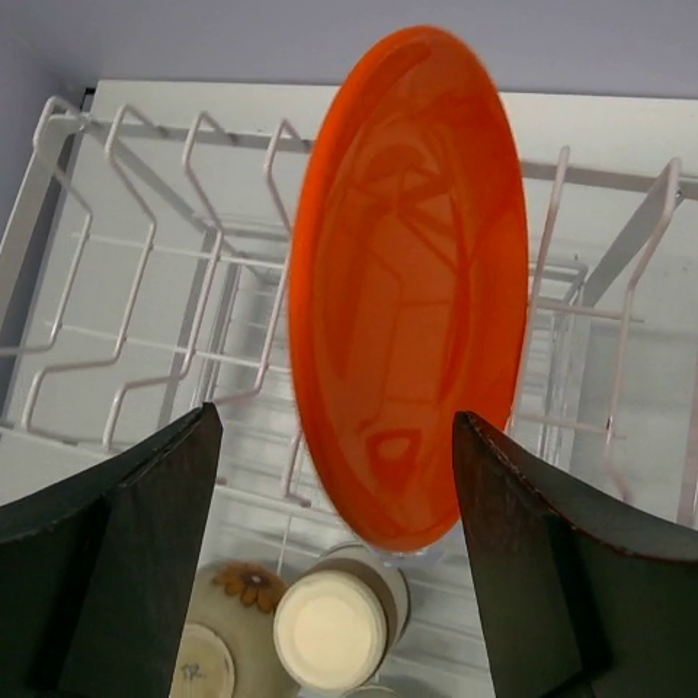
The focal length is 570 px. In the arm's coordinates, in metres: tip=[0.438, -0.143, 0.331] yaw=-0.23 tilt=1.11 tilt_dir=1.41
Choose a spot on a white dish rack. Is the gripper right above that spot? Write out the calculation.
White dish rack: at (157, 313)
Spot straight below the gripper: (334, 420)
Error right in the picture: about -0.232 m
Error up in the picture: about 0.137 m
Picture right, in the arm's axes = (cos(yaw), sin(yaw)) = (cos(-0.23), sin(-0.23)) = (0.974, -0.228)
Picture up, in the arm's axes = (-sin(yaw), cos(yaw)) = (0.228, 0.974)
Move = error right * picture right + error up * picture up = -0.232 * (0.974, -0.228) + 0.137 * (0.228, 0.974) = (-0.195, 0.186) m
Target = tip + move = (0.438, -0.143) + (-0.195, 0.186) = (0.243, 0.043) m
Length of the move = sqrt((-0.195)^2 + 0.186^2) = 0.269 m
Lined up (within 0.02 m)? 0.269 >= 0.02, so no
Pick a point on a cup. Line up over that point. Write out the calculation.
Cup: at (341, 617)
Spot straight below the gripper: (334, 420)
Error right in the picture: about -0.031 m
Error up in the picture: about -0.090 m
Picture right, in the arm's axes = (cos(yaw), sin(yaw)) = (cos(-0.23), sin(-0.23)) = (0.974, -0.228)
Picture up, in the arm's axes = (-sin(yaw), cos(yaw)) = (0.228, 0.974)
Move = error right * picture right + error up * picture up = -0.031 * (0.974, -0.228) + (-0.090) * (0.228, 0.974) = (-0.051, -0.081) m
Target = tip + move = (0.438, -0.143) + (-0.051, -0.081) = (0.387, -0.224) m
Length of the move = sqrt((-0.051)^2 + (-0.081)^2) = 0.096 m
Lined up before moving (within 0.02 m)? 0.096 >= 0.02, so no
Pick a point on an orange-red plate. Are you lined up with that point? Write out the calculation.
Orange-red plate: at (409, 290)
Spot straight below the gripper: (334, 420)
Error right in the picture: about 0.018 m
Error up in the picture: about 0.045 m
Picture right, in the arm's axes = (cos(yaw), sin(yaw)) = (cos(-0.23), sin(-0.23)) = (0.974, -0.228)
Picture up, in the arm's axes = (-sin(yaw), cos(yaw)) = (0.228, 0.974)
Move = error right * picture right + error up * picture up = 0.018 * (0.974, -0.228) + 0.045 * (0.228, 0.974) = (0.028, 0.040) m
Target = tip + move = (0.438, -0.143) + (0.028, 0.040) = (0.466, -0.103) m
Length of the move = sqrt(0.028^2 + 0.040^2) = 0.049 m
Lined up (within 0.02 m)? 0.049 >= 0.02, so no
